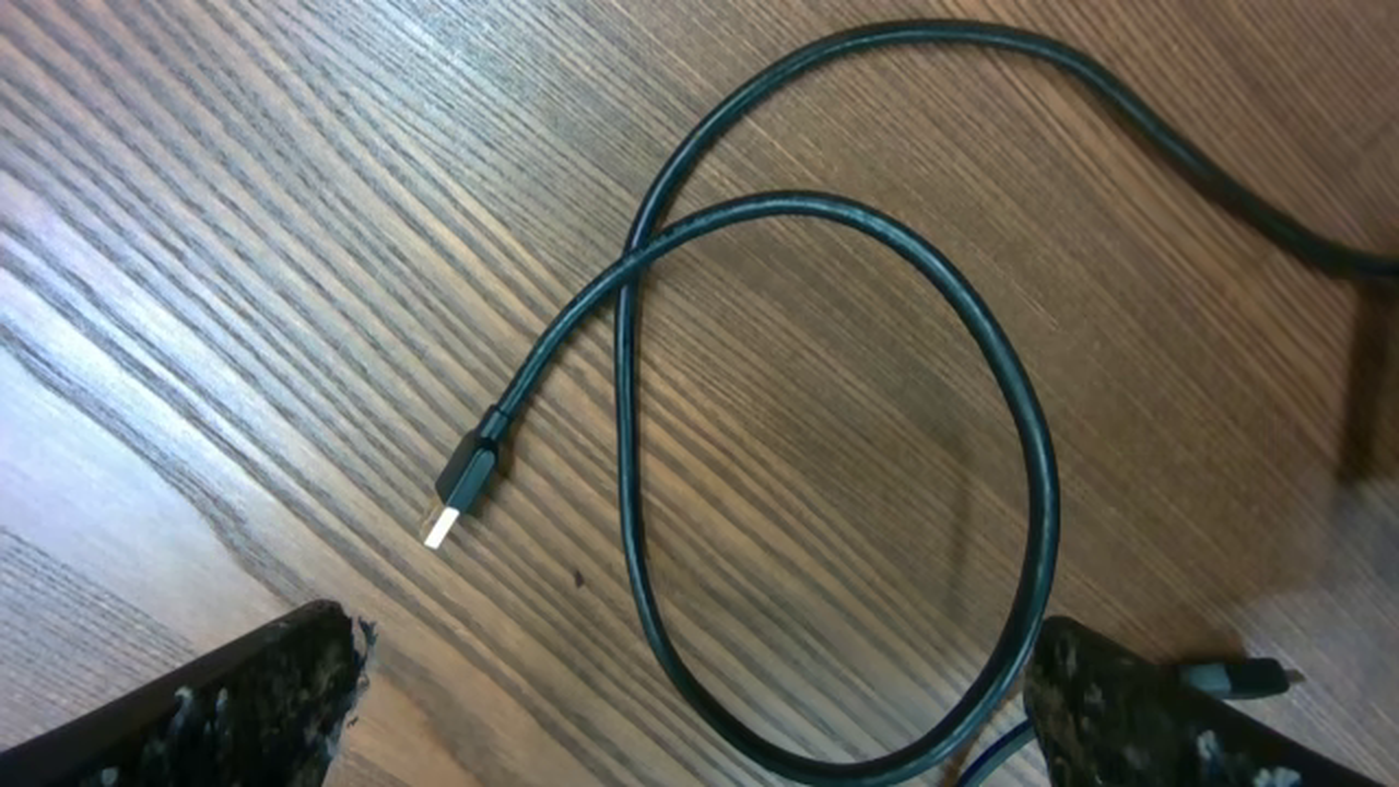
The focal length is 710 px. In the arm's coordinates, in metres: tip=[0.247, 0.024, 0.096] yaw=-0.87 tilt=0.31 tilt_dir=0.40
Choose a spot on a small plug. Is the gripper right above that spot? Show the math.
Small plug: pixel (473, 462)
Going straight down, the gripper lands at: (661, 451)
Offset right in the image ≈ -0.051 m
Offset up in the image ≈ 0.000 m
Image right, in the arm's axes = (cos(yaw), sin(yaw)) = (cos(-0.87), sin(-0.87)) = (0.645, -0.764)
Image up, in the arm's axes = (-sin(yaw), cos(yaw)) = (0.764, 0.645)
Move = offset right × image right + offset up × image up = -0.051 × (0.645, -0.764) + 0.000 × (0.764, 0.645) = (-0.033, 0.039) m
New position = tip + move = (0.247, 0.024) + (-0.033, 0.039) = (0.214, 0.063) m
Distance to move = √((-0.033)² + 0.039²) = 0.051 m
Lined up (within 0.02 m)? 0.051 ≥ 0.02, so no
